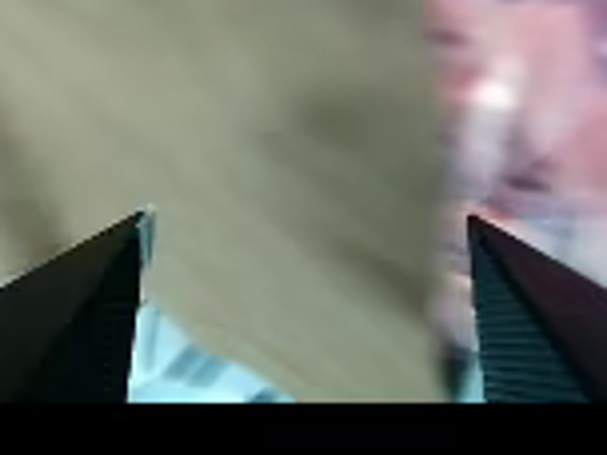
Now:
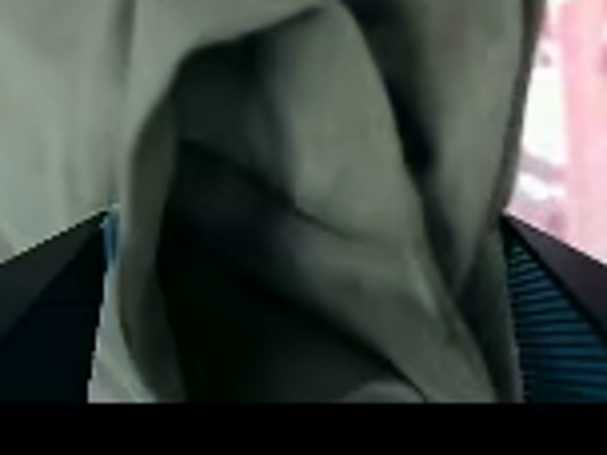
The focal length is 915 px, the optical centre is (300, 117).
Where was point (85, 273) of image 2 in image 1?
on the gripper
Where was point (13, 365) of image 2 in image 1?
on the gripper
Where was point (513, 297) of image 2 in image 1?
on the gripper
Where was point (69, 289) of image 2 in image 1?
on the gripper
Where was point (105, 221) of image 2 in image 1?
on the gripper
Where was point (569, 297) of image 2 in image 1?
on the gripper
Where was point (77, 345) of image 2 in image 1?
on the gripper
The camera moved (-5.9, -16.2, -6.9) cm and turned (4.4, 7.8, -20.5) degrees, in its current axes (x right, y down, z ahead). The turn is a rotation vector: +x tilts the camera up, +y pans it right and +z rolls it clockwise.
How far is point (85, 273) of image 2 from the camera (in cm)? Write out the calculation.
In image 1: it moves with the camera, so can't triangulate
Depth by eye ~ 17.4 cm
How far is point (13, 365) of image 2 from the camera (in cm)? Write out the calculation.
In image 1: it moves with the camera, so can't triangulate
Depth by eye ~ 14.5 cm
